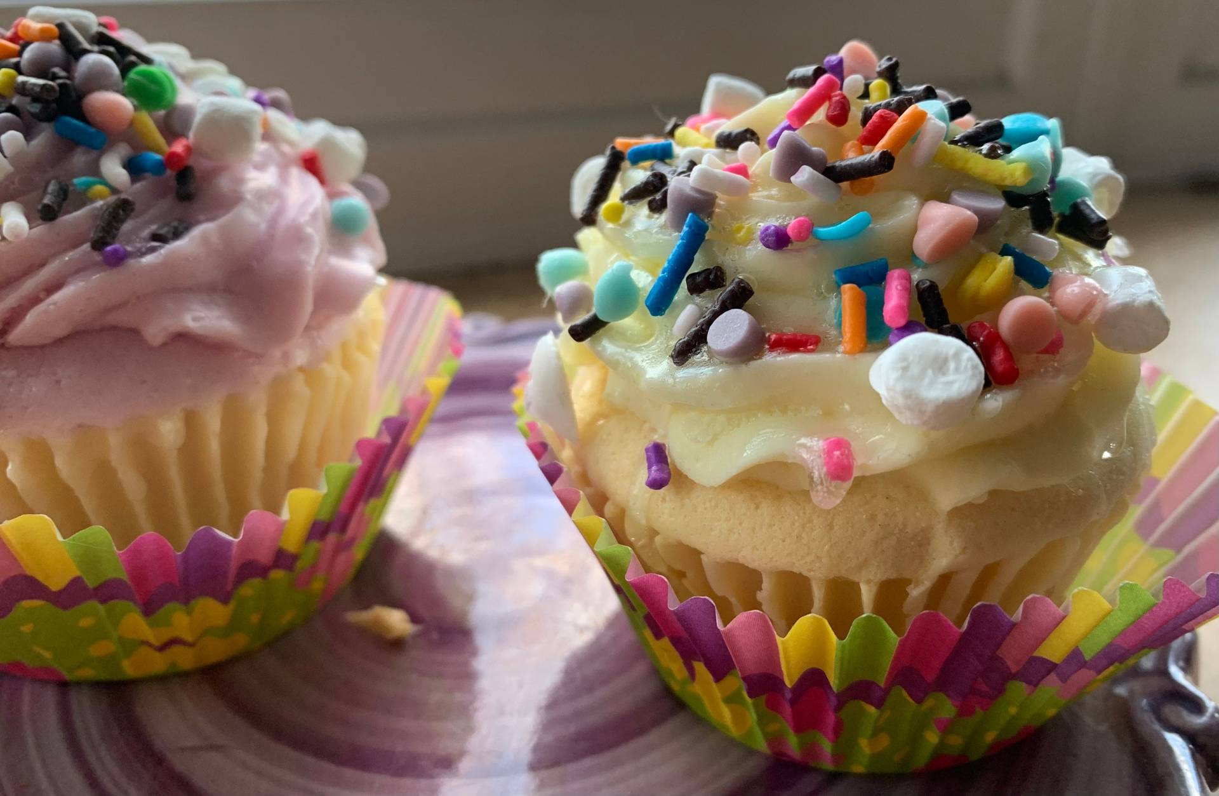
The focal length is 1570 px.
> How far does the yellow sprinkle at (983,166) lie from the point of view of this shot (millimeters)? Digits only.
174
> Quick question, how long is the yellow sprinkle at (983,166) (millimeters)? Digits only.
11
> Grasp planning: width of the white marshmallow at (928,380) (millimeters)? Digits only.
11
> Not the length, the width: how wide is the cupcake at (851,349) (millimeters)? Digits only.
66
